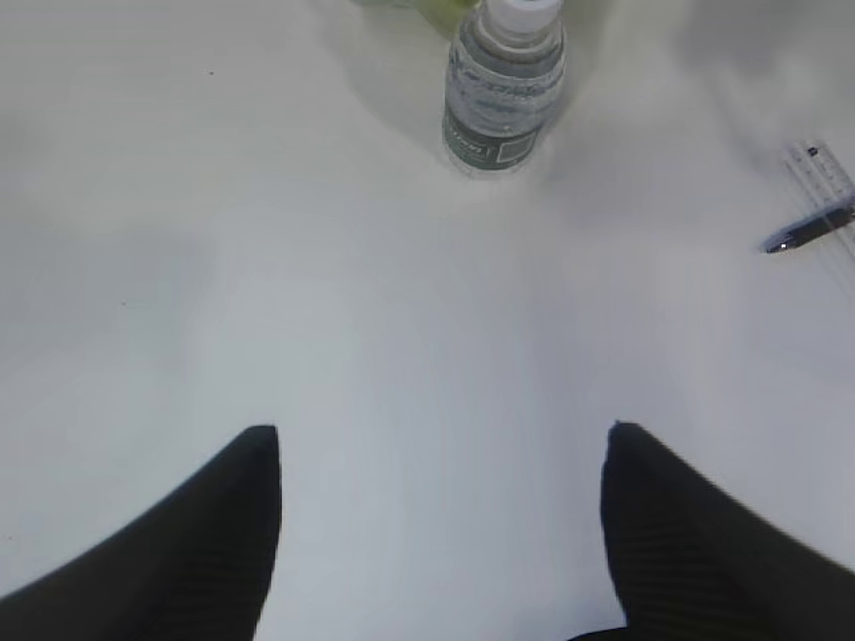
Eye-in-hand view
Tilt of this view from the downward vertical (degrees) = 7
